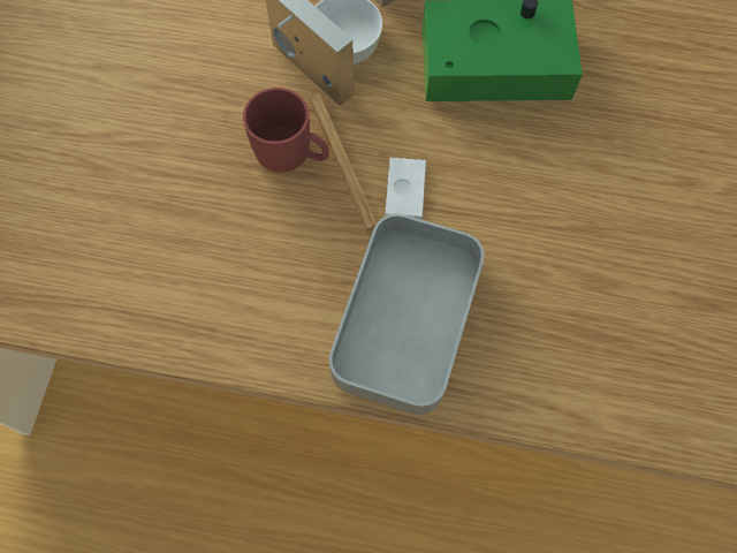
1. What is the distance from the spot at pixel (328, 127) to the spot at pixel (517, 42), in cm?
about 29 cm
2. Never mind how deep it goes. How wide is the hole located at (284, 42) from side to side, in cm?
about 5 cm
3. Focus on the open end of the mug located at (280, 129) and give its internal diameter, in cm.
about 8 cm
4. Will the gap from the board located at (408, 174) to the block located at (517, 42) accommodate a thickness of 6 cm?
yes
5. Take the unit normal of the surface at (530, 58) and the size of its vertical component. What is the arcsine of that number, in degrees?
about 90°
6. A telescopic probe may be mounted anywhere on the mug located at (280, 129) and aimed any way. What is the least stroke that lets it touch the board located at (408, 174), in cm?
about 9 cm
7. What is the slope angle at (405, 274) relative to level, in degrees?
about 0°
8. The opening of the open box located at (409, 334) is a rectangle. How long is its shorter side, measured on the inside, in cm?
about 14 cm
